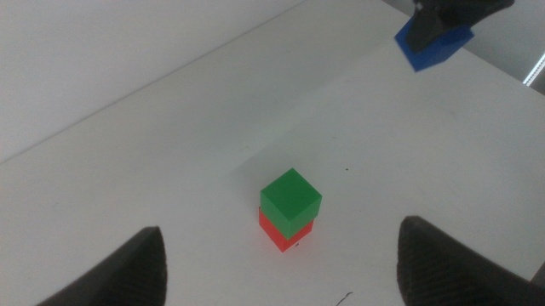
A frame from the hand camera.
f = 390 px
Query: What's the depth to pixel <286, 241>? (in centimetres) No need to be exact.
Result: 46 centimetres or so.
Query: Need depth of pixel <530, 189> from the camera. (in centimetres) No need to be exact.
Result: It's roughly 55 centimetres from the lens.
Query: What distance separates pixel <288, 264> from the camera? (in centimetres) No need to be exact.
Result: It's 48 centimetres away.
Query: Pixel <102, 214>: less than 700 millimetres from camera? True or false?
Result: True.
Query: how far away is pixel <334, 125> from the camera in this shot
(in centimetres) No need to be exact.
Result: 64 centimetres.
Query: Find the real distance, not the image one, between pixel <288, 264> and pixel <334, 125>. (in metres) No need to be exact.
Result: Roughly 0.26 metres.
